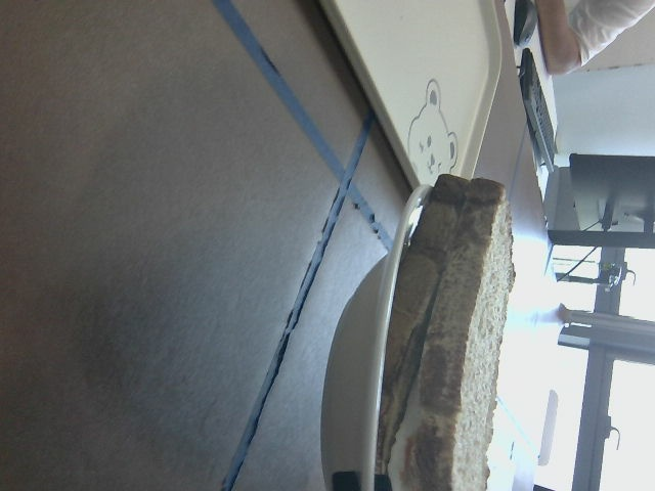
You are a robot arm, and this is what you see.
The range from the camera to the spot at column 64, row 268 is 7 in.
The actual distance between the spot at column 64, row 268 and the spot at column 298, row 448 is close to 8 in.
From the camera's viewpoint, the farther of the spot at column 298, row 448 and the spot at column 410, row 288 is the spot at column 298, row 448.
Of the pair the spot at column 244, row 217 and the spot at column 117, row 359, the one farther out is the spot at column 244, row 217.
The spot at column 135, row 183 sits 8 in from the camera.
Looking through the camera, the spot at column 491, row 94 is about 22 in away.
The spot at column 135, row 183 and the spot at column 117, row 359 are 3 in apart.
